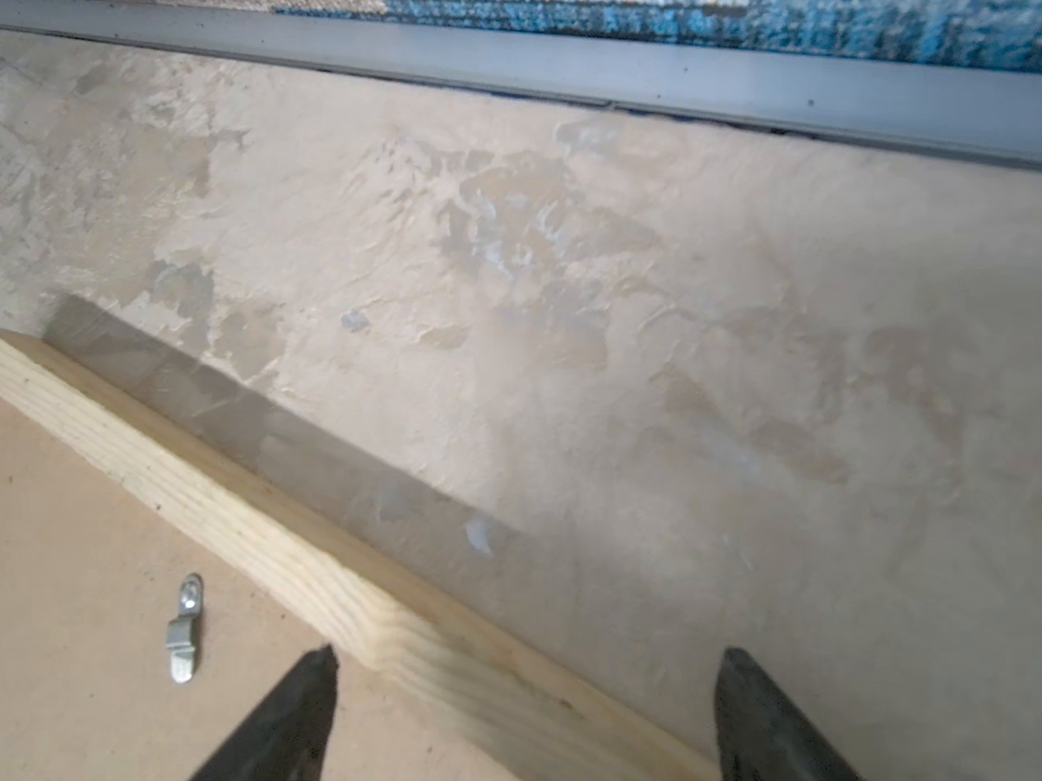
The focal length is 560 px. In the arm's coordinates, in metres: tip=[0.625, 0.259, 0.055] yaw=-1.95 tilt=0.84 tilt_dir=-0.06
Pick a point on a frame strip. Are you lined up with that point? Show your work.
Frame strip: at (271, 503)
Going straight down, the gripper lands at: (549, 672)
Gap right in the picture ≈ -0.077 m
Gap up in the picture ≈ 0.035 m
Picture right, in the arm's axes = (cos(yaw), sin(yaw)) = (cos(-1.95), sin(-1.95)) = (-0.370, -0.929)
Picture up, in the arm's axes = (-sin(yaw), cos(yaw)) = (0.929, -0.370)
Move = gap right × picture right + gap up × picture up = -0.077 × (-0.370, -0.929) + 0.035 × (0.929, -0.370) = (0.061, 0.059) m
New position = tip + move = (0.625, 0.259) + (0.061, 0.059) = (0.686, 0.318) m
Distance to move = √(0.061² + 0.059²) = 0.085 m
Lined up (within 0.02 m)? 0.085 ≥ 0.02, so no
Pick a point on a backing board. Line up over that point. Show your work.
Backing board: at (25, 658)
Going straight down, the gripper lands at: (549, 672)
Gap right in the picture ≈ -0.175 m
Gap up in the picture ≈ -0.005 m (measured parallel to the ground, though from here the point appears above the landing spot)
Picture right, in the arm's axes = (cos(yaw), sin(yaw)) = (cos(-1.95), sin(-1.95)) = (-0.370, -0.929)
Picture up, in the arm's axes = (-sin(yaw), cos(yaw)) = (0.929, -0.370)
Move = gap right × picture right + gap up × picture up = -0.175 × (-0.370, -0.929) + (-0.005) × (0.929, -0.370) = (0.060, 0.164) m
New position = tip + move = (0.625, 0.259) + (0.060, 0.164) = (0.685, 0.423) m
Distance to move = √(0.060² + 0.164²) = 0.175 m
Lined up already (within 0.02 m)? 0.175 ≥ 0.02, so no
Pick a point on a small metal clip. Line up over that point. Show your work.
Small metal clip: at (185, 639)
Going straight down, the gripper lands at: (549, 672)
Gap right in the picture ≈ -0.107 m
Gap up in the picture ≈ 0.003 m
Picture right, in the arm's axes = (cos(yaw), sin(yaw)) = (cos(-1.95), sin(-1.95)) = (-0.370, -0.929)
Picture up, in the arm's axes = (-sin(yaw), cos(yaw)) = (0.929, -0.370)
Move = gap right × picture right + gap up × picture up = -0.107 × (-0.370, -0.929) + 0.003 × (0.929, -0.370) = (0.042, 0.098) m
New position = tip + move = (0.625, 0.259) + (0.042, 0.098) = (0.667, 0.357) m
Distance to move = √(0.042² + 0.098²) = 0.107 m
Lined up already (within 0.02 m)? 0.107 ≥ 0.02, so no
